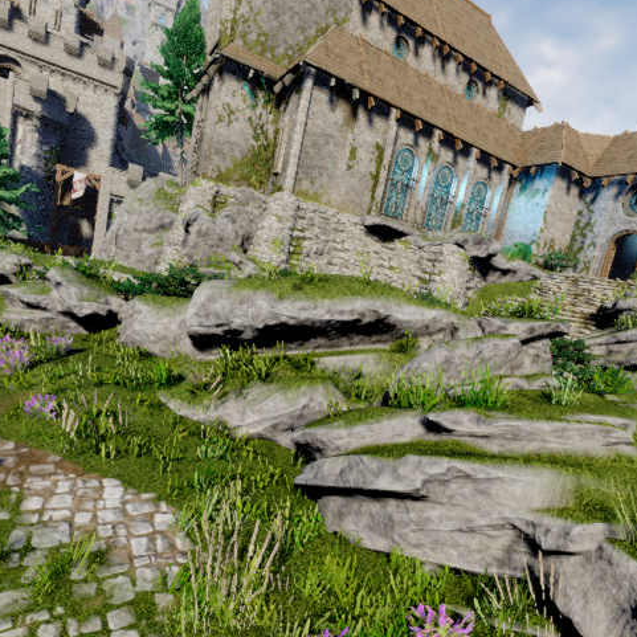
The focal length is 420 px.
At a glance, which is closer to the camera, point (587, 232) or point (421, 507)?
point (421, 507)

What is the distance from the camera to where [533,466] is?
5.27 metres

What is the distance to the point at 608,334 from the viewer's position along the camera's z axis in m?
14.0

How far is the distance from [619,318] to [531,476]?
1191cm

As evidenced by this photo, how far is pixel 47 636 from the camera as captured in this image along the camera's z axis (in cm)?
403

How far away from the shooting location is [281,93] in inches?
898

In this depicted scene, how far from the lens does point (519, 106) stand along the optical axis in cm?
3030

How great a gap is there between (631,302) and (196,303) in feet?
50.0

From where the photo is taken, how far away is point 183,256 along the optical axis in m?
20.6

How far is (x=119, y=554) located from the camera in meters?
5.25

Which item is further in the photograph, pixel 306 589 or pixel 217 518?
pixel 217 518

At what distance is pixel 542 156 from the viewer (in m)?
25.4

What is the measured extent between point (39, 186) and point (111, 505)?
50.1 m

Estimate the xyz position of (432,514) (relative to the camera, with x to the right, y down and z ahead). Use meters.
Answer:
(1.55, 2.66, 5.52)

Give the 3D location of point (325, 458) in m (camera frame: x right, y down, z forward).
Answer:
(0.12, 2.27, 6.71)

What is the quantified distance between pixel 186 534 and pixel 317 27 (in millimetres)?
25118

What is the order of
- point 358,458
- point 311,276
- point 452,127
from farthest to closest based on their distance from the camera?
1. point 452,127
2. point 311,276
3. point 358,458

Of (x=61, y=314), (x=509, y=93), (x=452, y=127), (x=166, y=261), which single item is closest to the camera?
(x=61, y=314)

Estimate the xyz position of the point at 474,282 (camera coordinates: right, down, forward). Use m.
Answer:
(7.79, -1.72, 20.74)

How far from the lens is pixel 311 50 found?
2008 cm

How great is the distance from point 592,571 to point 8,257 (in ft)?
57.4

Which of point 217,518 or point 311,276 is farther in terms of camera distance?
point 311,276

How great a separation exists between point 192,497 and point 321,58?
65.9ft
